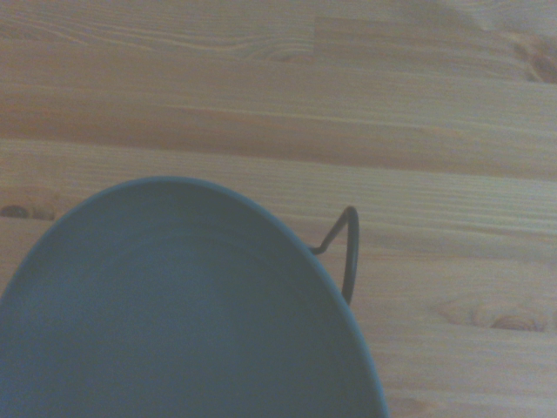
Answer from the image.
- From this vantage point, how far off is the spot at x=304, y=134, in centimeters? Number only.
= 37.9
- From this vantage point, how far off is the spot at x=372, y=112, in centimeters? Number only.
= 38.7
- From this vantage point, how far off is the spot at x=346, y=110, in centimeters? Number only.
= 38.7
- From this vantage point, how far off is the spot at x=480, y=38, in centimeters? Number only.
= 41.1
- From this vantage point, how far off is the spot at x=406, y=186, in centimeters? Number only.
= 36.8
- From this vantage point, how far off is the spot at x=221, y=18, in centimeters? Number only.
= 40.9
